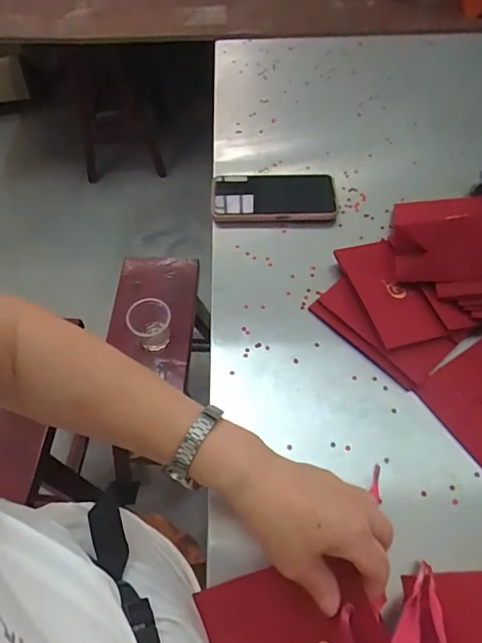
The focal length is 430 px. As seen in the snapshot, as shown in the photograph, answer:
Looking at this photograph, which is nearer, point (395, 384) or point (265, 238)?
point (395, 384)

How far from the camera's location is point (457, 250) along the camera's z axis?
47.2cm

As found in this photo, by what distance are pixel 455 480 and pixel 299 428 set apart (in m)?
0.151

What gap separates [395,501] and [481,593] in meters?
0.089

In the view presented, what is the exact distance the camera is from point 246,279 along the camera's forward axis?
0.521 meters

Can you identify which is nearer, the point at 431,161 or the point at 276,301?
the point at 276,301

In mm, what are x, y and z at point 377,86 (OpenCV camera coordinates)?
(220, -380, 701)

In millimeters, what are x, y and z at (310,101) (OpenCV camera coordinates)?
(111, -353, 696)

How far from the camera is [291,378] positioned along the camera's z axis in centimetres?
46.2

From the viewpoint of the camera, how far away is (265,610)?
0.343 meters

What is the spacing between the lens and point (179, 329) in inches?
31.19

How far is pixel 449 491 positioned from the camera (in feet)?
1.317

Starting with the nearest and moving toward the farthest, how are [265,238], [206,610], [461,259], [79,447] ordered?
[206,610], [461,259], [265,238], [79,447]

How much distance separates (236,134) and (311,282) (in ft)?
0.990

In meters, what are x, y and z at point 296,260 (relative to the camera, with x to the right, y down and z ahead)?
(0.068, -0.075, 0.536)

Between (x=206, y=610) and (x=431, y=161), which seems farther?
(x=431, y=161)

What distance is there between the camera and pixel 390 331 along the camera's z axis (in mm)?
467

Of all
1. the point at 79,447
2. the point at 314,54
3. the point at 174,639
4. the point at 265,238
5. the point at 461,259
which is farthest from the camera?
the point at 79,447

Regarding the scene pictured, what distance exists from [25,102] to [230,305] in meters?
1.787

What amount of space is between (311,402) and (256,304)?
13.1 cm

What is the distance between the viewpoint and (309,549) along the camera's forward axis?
28.3 cm

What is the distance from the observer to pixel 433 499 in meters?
0.398

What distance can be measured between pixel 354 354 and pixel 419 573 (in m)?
0.210
